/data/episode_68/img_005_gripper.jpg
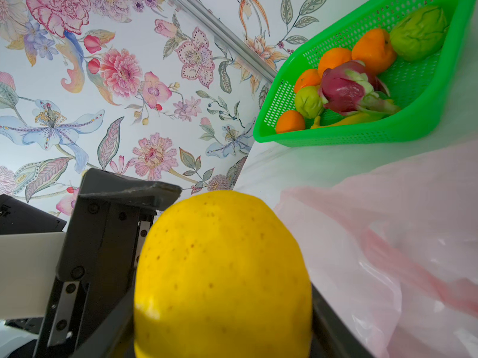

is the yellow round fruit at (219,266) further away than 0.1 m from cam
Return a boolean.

False

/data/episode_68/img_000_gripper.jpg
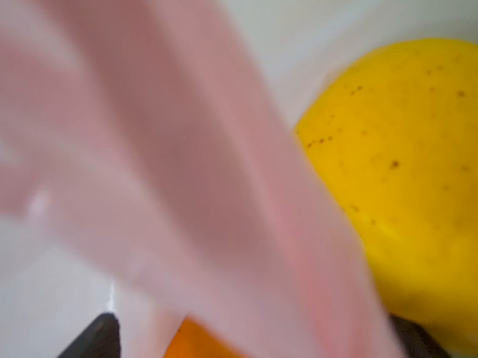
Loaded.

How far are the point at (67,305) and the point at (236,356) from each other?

The estimated distance from the point at (236,356) to the point at (67,305) is 0.141 m.

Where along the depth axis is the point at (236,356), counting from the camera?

In camera coordinates, the point at (236,356) has a depth of 0.120 m.

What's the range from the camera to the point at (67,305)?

Seen from the camera, the point at (67,305) lies at a depth of 0.218 m.

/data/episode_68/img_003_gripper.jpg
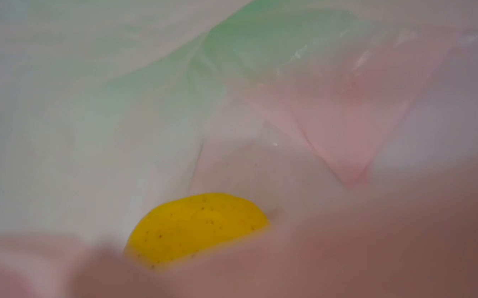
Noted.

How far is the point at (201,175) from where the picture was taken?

The point at (201,175) appears at a camera distance of 0.165 m.

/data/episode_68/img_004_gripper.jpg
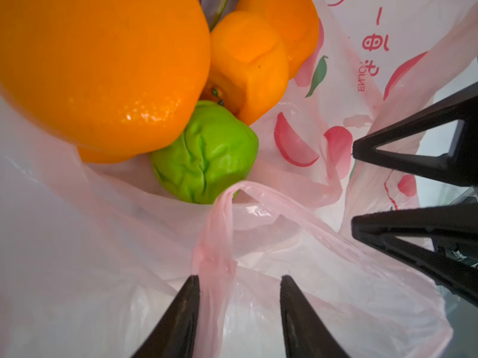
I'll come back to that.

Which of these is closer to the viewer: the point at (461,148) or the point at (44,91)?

Of the point at (461,148) and the point at (44,91), the shallower in depth is the point at (44,91).

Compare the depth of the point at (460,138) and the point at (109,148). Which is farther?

In this photo, of the point at (460,138) and the point at (109,148), the more distant one is the point at (460,138).

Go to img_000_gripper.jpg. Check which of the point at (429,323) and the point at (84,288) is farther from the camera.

Seen from the camera, of the point at (429,323) and the point at (84,288) the further one is the point at (84,288).

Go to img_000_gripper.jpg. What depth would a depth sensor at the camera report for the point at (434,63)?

From the lens, the point at (434,63) is about 0.079 m away.

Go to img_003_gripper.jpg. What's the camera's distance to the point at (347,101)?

The camera is separated from the point at (347,101) by 0.140 m.

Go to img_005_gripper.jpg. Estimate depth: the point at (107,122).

The scene depth at the point at (107,122) is 0.569 m.

